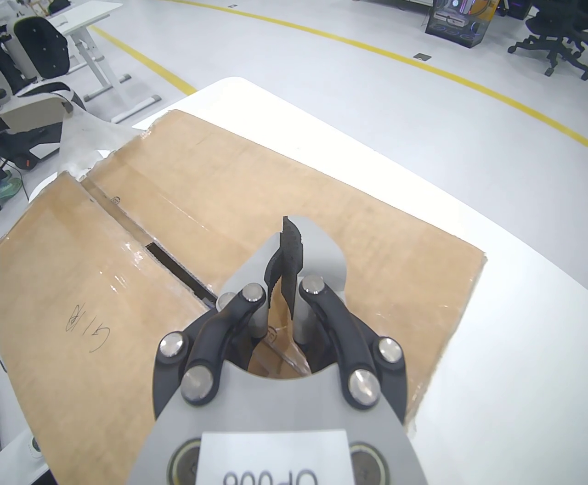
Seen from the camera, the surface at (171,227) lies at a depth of 0.155 m.
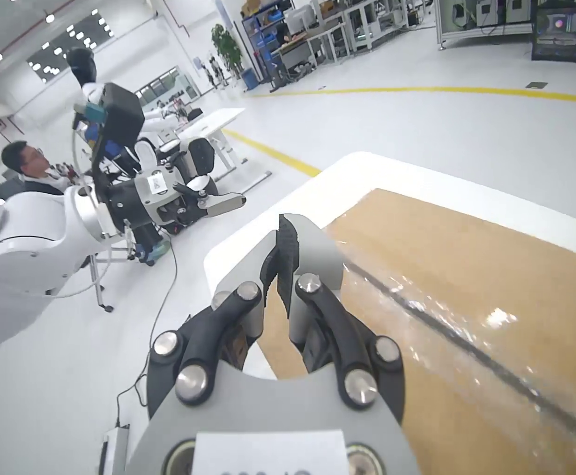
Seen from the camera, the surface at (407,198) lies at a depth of 0.259 m.
